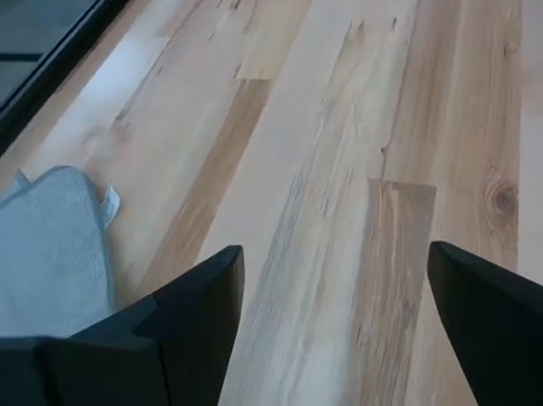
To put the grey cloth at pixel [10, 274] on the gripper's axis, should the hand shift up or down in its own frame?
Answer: Down
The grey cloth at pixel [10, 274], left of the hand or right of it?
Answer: Left
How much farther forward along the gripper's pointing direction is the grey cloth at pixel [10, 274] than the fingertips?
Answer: 0.115 m
